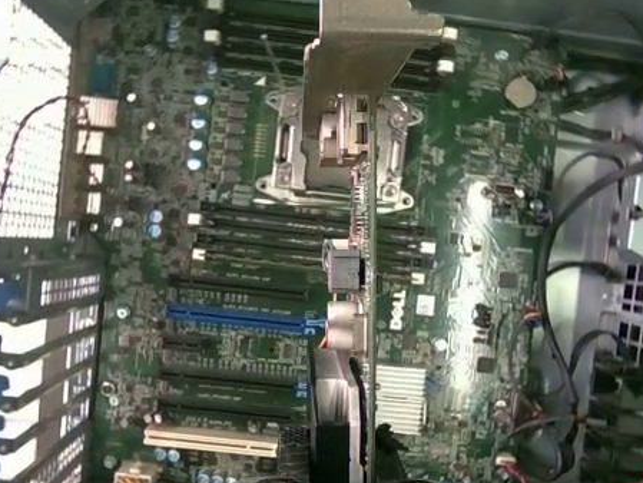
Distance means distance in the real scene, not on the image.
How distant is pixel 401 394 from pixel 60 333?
0.211 metres

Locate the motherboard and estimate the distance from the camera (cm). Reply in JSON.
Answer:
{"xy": [484, 251], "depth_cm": 37.2}

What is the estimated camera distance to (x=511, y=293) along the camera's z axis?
1.225 feet

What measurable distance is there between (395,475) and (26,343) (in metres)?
0.213

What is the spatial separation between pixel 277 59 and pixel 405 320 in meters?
0.188

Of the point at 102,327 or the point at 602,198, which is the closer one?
the point at 102,327

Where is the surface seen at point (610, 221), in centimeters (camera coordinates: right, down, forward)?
(20.1, -1.4, 39.3)

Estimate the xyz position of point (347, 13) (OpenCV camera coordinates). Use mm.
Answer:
(5, -43, 108)

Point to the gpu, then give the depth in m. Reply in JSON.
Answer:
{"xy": [342, 410], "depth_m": 0.129}

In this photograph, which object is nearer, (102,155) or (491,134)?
(102,155)

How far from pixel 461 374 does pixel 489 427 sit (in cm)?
4.1

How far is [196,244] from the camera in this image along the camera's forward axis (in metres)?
0.361

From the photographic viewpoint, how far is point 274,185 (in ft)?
1.201

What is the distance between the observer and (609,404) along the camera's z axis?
31.5 cm

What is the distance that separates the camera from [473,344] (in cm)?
37.2

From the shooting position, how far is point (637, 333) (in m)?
0.363

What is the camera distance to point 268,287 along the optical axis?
36.5cm

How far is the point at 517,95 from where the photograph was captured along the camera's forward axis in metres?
0.369

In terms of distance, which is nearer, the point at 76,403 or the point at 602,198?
the point at 76,403
